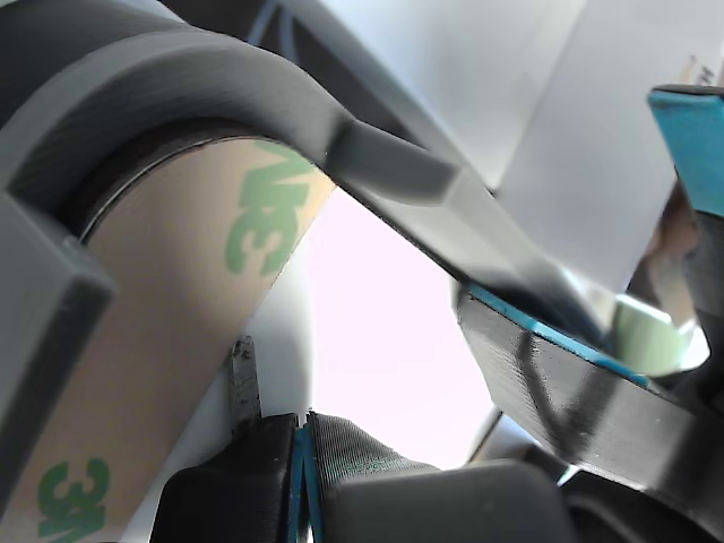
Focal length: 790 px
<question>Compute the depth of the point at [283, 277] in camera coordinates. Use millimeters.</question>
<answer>111 mm</answer>
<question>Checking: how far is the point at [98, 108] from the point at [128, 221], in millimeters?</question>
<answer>14 mm</answer>
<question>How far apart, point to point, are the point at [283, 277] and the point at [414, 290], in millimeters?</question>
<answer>33 mm</answer>
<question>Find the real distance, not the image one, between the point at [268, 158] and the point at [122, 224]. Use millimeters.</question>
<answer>22 mm</answer>
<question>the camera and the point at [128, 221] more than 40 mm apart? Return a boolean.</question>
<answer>true</answer>
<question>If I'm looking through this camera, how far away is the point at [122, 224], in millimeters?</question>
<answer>85 mm</answer>
